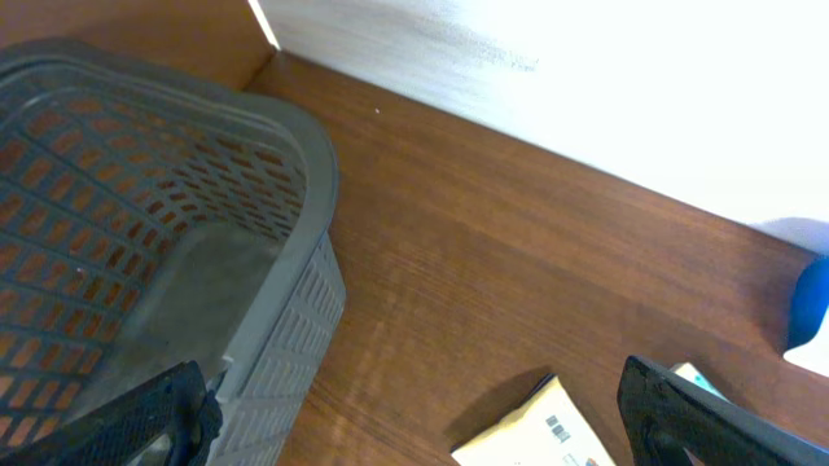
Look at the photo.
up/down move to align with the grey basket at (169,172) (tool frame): Down by 0.062 meters.
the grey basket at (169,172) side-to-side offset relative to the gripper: Left by 0.258 meters.
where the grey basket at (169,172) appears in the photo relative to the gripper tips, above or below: Above.
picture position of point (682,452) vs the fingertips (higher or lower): Lower.
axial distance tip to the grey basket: 0.347 meters.
